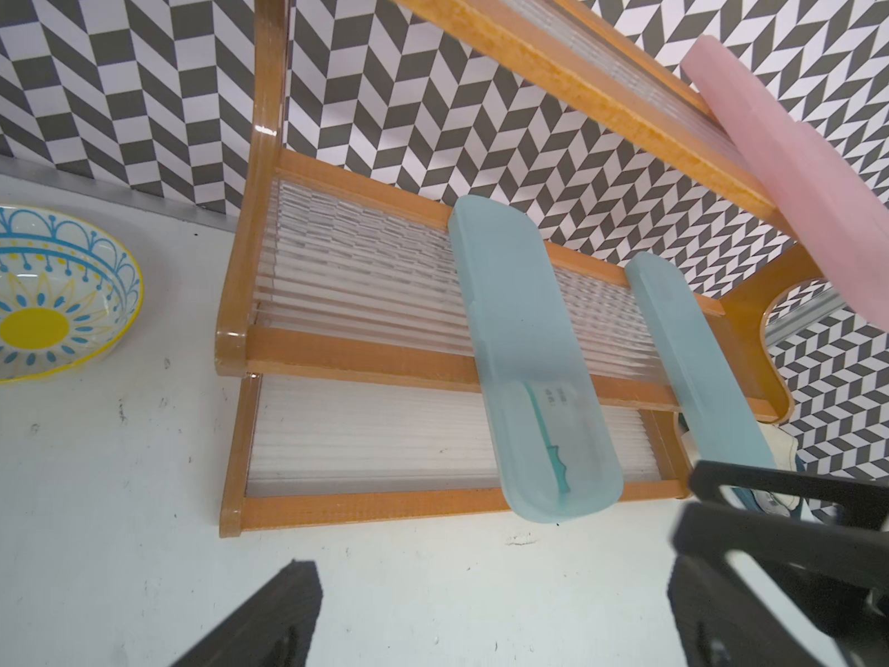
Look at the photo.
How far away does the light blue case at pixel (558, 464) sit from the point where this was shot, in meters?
0.198 m, roughly.
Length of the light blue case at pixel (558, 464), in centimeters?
Estimated 21.1 cm.
